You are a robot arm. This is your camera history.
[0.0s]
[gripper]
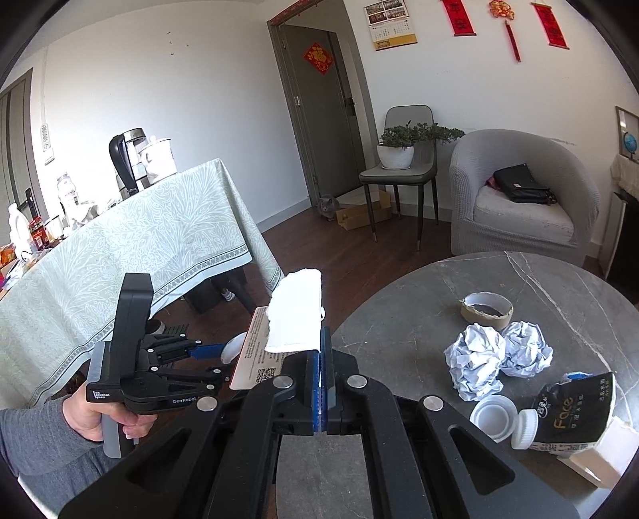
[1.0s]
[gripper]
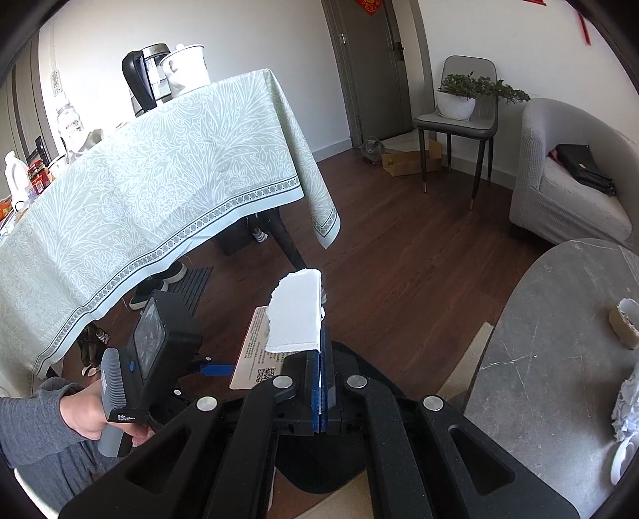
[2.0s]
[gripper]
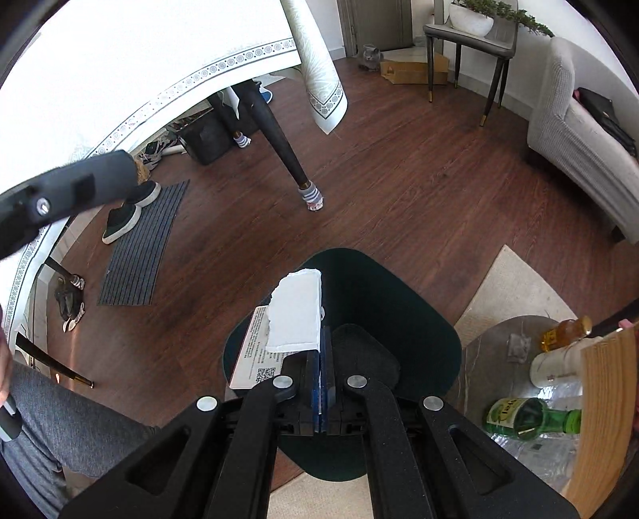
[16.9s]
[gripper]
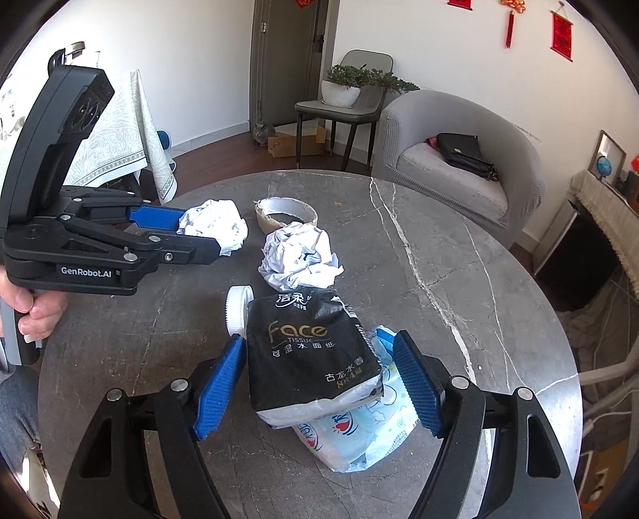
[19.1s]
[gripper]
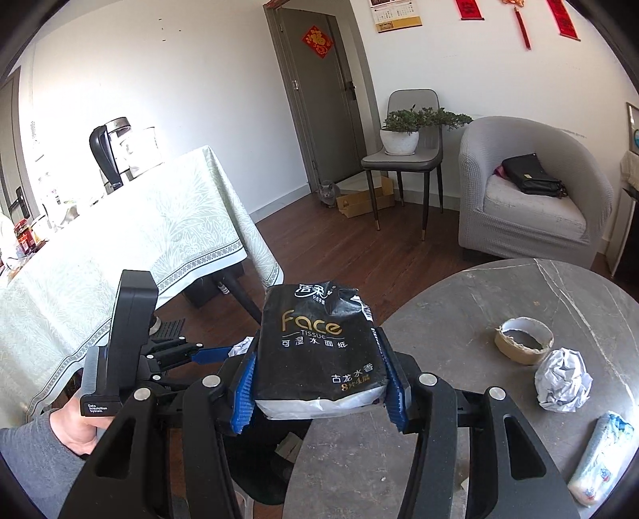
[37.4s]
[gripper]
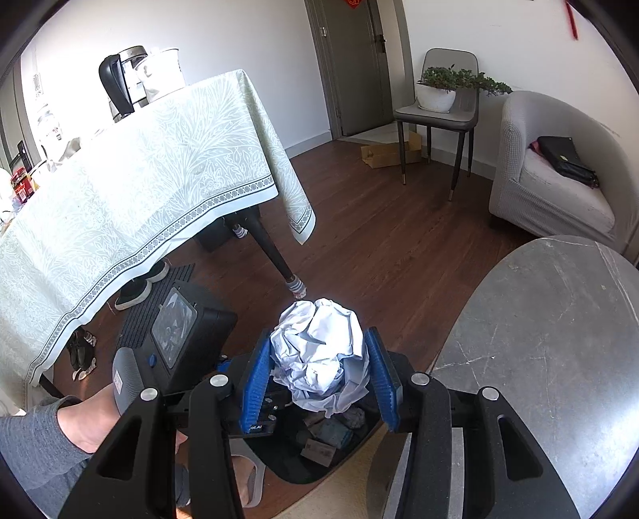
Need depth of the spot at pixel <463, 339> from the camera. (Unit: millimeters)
142 millimeters
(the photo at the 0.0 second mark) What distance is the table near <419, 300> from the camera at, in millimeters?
265 millimeters
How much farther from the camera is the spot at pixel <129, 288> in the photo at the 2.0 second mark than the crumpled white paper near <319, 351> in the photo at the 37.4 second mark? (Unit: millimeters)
601 millimeters
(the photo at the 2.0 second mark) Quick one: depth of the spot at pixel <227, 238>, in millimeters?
708 millimeters
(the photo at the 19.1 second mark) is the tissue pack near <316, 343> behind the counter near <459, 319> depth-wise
no
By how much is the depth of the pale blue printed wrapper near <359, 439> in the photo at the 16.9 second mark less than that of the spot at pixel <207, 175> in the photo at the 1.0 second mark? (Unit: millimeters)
309 millimeters
